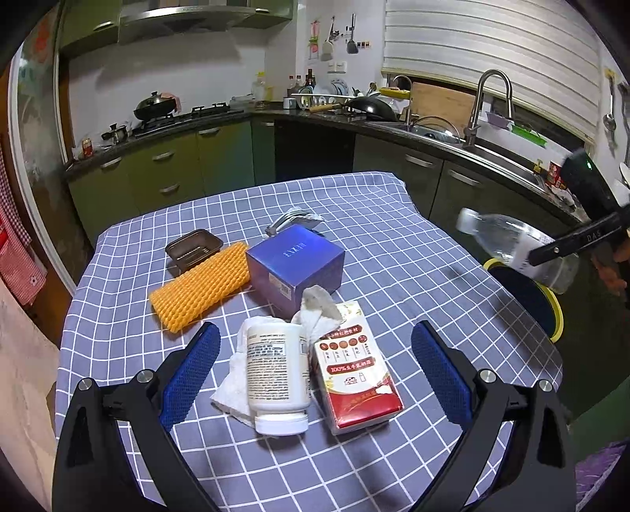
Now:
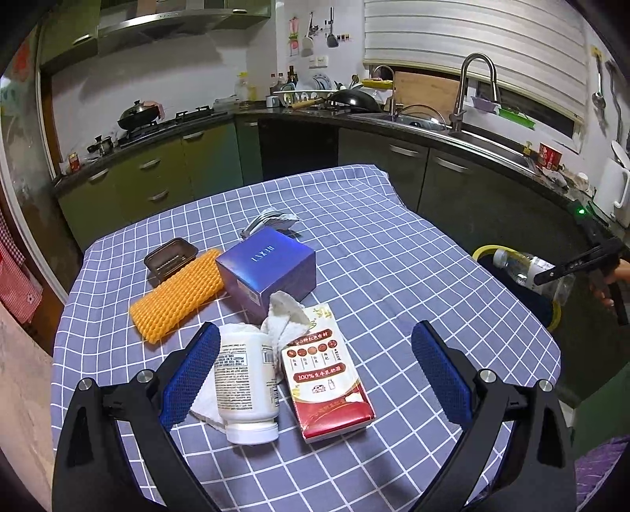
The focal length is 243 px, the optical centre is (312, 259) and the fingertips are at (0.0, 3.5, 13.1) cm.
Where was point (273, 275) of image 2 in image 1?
[306, 270]
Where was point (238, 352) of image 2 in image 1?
[277, 342]
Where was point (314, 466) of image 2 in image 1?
[339, 458]
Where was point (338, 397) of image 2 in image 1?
[369, 389]
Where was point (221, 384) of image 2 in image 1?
[257, 374]
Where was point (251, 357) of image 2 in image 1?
[289, 347]
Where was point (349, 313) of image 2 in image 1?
[372, 312]
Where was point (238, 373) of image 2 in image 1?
[276, 363]
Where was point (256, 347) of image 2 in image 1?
[295, 338]
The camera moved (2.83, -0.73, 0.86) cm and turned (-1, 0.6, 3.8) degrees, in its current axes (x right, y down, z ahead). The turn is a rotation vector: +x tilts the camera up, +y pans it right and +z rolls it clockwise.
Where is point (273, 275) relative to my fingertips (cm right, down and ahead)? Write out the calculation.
Match in image 1: (306, 270)
Lens distortion: small
Corrected for the turn = (306, 270) rotated by (1, -0.6, -3.8) degrees = (304, 266)
Shift in x = 304 − 273 = 31 px
Pixels from centre = 304 − 312 = -8 px
Depth = (focal length × move right − pixels from centre × move ahead) ÷ shift = (243 × 2.83 − (-8) × 0.86) ÷ 31 = (687.69 − (-6.88)) ÷ 31 = 694.57 ÷ 31 = 22.4 cm
Right of the camera = (x − centre x) × depth ÷ focal length = (273 − 312) × 22.4 ÷ 243 = -3.6 cm
Down from the camera = (y − centre y) × depth ÷ focal length = (275 − 259) × 22.4 ÷ 243 = 1.5 cm
From the fingertips = (right, down, depth) − fingertips = (-3.6, 1.5, 22.4) − (0.0, 3.5, 13.1) = (-3.6, -2.0, 9.3) cm
Between the fingers? no
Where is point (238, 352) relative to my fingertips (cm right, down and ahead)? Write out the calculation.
Match in image 1: (277, 342)
Lens distortion: too large to triangulate
Depth ≈ 15.3 cm
Right of the camera ≈ -5.1 cm
Down from the camera ≈ 6.4 cm
From the fingertips = (right, down, depth) − fingertips = (-5.1, 6.4, 15.3) − (0.0, 3.5, 13.1) = (-5.1, 2.9, 2.2) cm
Between the fingers? no
